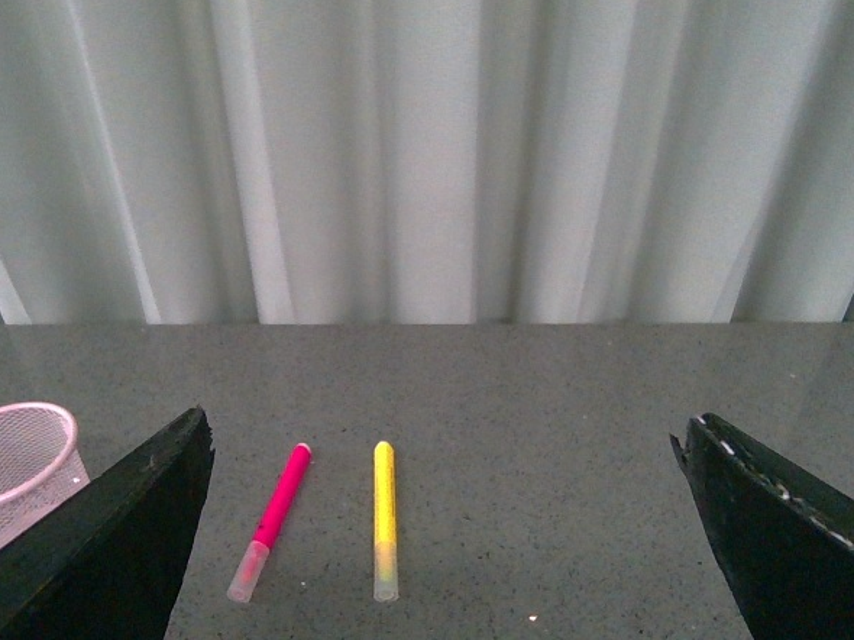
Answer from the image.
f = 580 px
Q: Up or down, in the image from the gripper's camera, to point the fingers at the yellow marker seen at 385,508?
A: down
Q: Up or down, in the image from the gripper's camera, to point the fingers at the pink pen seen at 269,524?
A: down
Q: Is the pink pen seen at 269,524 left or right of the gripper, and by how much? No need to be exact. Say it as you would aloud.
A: left nine centimetres
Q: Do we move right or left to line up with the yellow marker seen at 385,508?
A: left
